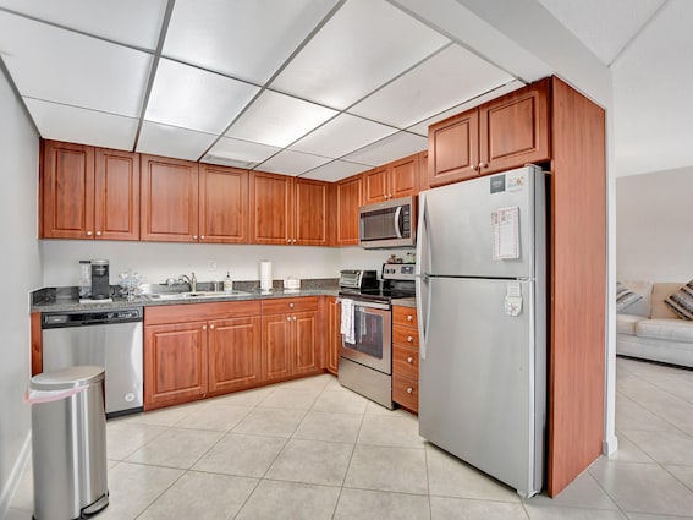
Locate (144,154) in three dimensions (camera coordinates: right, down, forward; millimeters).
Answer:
(-1910, -1001, 3453)

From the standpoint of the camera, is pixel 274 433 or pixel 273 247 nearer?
pixel 274 433

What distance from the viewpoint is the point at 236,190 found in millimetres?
3905

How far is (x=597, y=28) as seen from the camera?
1812mm

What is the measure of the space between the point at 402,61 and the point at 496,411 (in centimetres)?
196

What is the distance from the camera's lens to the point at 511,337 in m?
1.84

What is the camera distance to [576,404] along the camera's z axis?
1.97 m

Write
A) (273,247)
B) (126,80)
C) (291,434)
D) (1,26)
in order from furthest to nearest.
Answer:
(273,247) > (291,434) > (126,80) > (1,26)

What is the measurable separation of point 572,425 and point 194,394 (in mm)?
2945

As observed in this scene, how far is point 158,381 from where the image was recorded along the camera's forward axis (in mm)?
3066

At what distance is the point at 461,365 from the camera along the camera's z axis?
6.97ft

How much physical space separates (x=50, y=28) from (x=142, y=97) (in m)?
0.65

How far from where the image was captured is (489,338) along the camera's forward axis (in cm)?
195

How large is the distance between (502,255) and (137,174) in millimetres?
3300

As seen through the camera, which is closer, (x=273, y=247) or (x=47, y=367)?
(x=47, y=367)

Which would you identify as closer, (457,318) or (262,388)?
(457,318)

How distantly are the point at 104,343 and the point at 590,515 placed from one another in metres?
3.37

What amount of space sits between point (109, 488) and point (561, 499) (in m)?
2.48

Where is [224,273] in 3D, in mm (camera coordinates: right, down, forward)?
(-1371, 152, 4056)

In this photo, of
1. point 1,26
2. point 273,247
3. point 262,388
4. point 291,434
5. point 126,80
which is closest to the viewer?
point 1,26

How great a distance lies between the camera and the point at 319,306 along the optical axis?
3.93 m

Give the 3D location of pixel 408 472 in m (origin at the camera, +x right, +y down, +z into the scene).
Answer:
(0.38, 1.28, 2.11)

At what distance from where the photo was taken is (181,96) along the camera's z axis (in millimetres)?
2270
